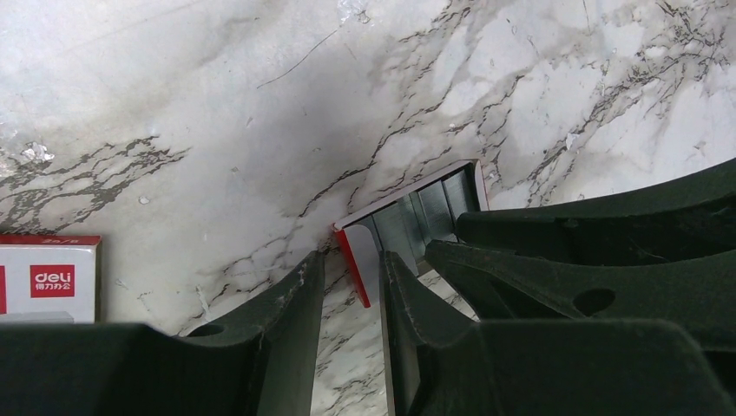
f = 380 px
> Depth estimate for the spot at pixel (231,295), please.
By my estimate, the spot at pixel (231,295) is 141 mm from the camera.
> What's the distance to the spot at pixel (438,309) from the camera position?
The spot at pixel (438,309) lies at roughly 87 mm from the camera.
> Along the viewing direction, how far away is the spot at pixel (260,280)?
The camera is separated from the spot at pixel (260,280) by 145 mm.
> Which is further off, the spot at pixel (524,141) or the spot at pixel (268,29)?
Between the spot at pixel (524,141) and the spot at pixel (268,29), the one lying at greater depth is the spot at pixel (524,141).
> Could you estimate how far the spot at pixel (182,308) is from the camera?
Relative to the camera, the spot at pixel (182,308) sits at a depth of 134 mm.
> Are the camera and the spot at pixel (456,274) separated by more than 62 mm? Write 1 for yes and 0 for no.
1
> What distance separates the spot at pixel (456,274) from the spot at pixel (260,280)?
The spot at pixel (456,274) and the spot at pixel (260,280) are 75 mm apart.
